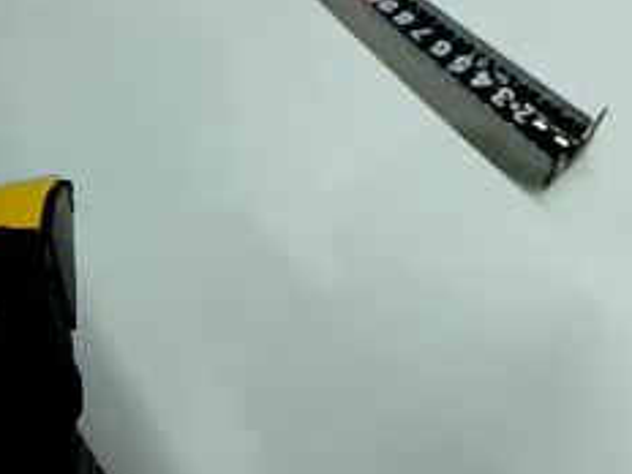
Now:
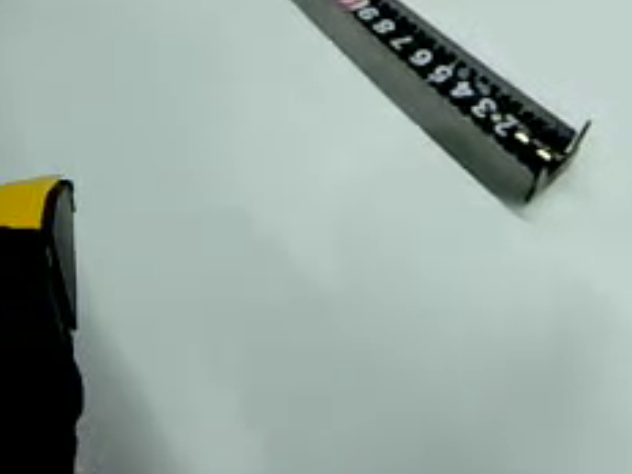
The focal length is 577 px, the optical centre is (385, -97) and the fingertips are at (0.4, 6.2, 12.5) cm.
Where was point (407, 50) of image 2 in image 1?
[427, 41]
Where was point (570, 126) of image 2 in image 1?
[586, 114]
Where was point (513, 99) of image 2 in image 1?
[531, 88]
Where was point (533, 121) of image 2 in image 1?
[550, 109]
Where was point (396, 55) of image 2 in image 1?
[416, 46]
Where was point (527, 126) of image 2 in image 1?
[544, 114]
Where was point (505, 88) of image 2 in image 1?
[523, 78]
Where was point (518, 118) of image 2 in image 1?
[536, 106]
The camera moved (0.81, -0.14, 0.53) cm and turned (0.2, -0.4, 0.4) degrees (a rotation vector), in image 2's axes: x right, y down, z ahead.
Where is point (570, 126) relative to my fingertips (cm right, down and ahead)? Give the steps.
Match in image 1: (586, 114)
Lens distortion: too large to triangulate
Estimated depth ≈ 16.3 cm
Right of the camera ≈ 5.8 cm
Down from the camera ≈ 6.9 cm
Offset = (right, down, depth) - fingertips = (5.8, 6.9, 16.3) - (0.4, 6.2, 12.5) = (5.4, 0.7, 3.8) cm
Between the fingers? no
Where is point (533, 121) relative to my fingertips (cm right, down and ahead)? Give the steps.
Match in image 1: (550, 109)
Lens distortion: noticeable, but triangulation still works here
Corrected for the turn = (550, 109) rotated by (-0.2, 0.4, -0.4) degrees = (556, 111)
Parallax in x = 556 - 533 = 23 px
Pixels from centre = 556 - 385 = 171 px
Depth = (focal length * move right - pixels from centre * move ahead) / parallax = (577 * 0.81 - 171 * 0.53) / 23 = (467.37 - 90.63) / 23 = 376.74 / 23 = 16.4 cm
Right of the camera ≈ 4.5 cm
Down from the camera ≈ 6.6 cm
Offset = (right, down, depth) - fingertips = (4.5, 6.6, 16.4) - (0.4, 6.2, 12.5) = (4.1, 0.4, 3.9) cm
Between the fingers? no
